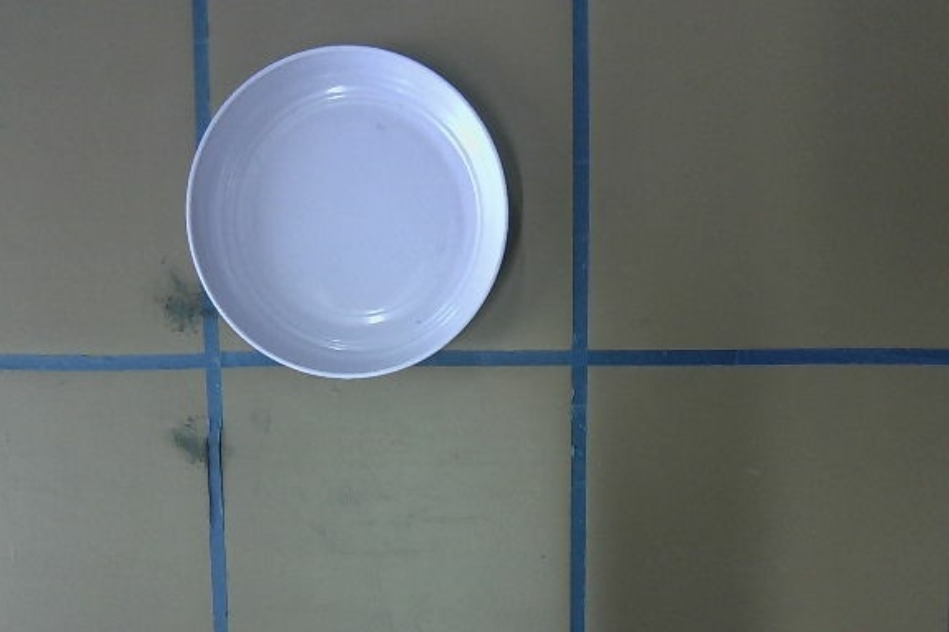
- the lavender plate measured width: 200 millimeters.
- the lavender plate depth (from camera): 487 millimeters.
